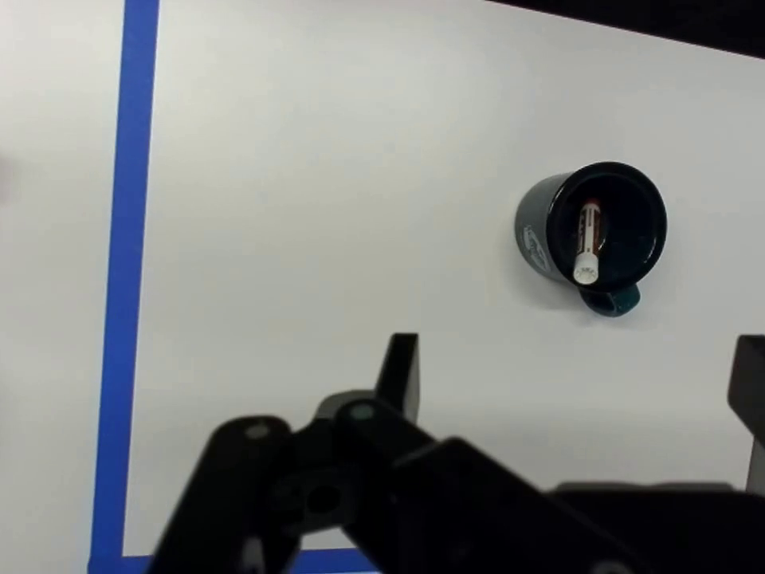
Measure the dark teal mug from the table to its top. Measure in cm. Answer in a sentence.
In this pose, the height of the dark teal mug is 9.2 cm.
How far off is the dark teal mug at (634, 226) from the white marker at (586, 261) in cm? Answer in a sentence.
A string stretched from the white marker at (586, 261) to the dark teal mug at (634, 226) would measure 7.4 cm.
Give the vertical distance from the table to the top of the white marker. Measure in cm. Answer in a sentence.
Measured up from the table, the highest point of the white marker is at 11.0 cm.
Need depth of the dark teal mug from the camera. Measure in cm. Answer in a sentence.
The image puts the dark teal mug at a depth of 48.9 cm.
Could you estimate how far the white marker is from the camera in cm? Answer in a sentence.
Looking through the camera, the white marker is about 44.4 cm away.
